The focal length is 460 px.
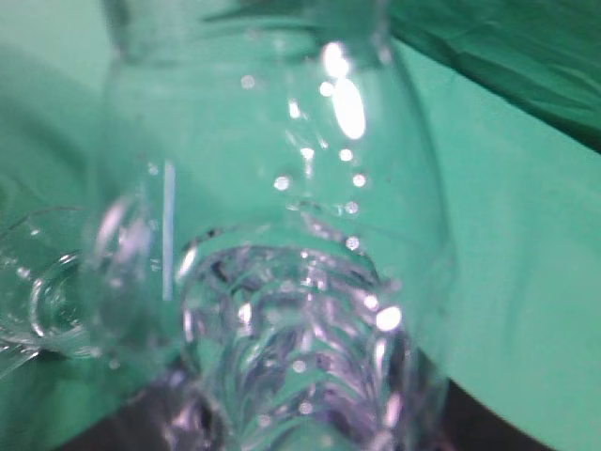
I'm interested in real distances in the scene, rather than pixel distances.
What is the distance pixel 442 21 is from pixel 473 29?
32mm

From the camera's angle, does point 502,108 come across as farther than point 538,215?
Yes

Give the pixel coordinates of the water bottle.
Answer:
[283, 236]

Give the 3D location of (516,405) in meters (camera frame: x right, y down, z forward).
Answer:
(0.152, 0.140, 0.331)

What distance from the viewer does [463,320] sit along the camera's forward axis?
359mm

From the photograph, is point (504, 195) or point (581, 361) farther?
point (504, 195)

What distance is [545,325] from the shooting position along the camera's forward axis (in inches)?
14.13

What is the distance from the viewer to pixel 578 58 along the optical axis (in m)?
0.412

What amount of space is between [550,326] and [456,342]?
0.249 ft

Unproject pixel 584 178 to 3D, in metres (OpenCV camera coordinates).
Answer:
(0.257, -0.028, 0.423)

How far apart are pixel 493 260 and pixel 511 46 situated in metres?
0.210

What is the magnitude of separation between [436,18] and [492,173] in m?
0.169

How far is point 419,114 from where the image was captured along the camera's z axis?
0.453 metres

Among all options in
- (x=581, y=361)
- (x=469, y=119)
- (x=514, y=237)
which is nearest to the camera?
(x=581, y=361)

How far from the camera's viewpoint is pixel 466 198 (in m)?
0.410

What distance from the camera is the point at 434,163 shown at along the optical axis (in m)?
0.427

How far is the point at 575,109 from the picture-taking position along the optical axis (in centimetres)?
44.1

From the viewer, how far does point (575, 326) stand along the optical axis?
0.359 m
